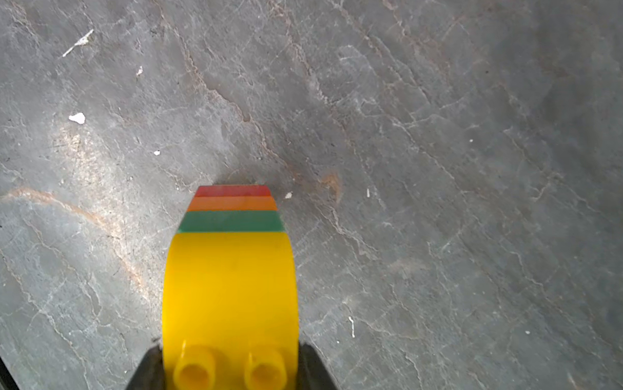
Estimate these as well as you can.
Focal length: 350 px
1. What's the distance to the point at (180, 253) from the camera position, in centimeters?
Around 8.4 cm
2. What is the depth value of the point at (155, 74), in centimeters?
Around 19.9 cm
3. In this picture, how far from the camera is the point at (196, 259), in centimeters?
Around 8.4 cm
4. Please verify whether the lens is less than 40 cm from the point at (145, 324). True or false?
True
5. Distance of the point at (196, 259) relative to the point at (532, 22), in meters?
Around 0.252 m
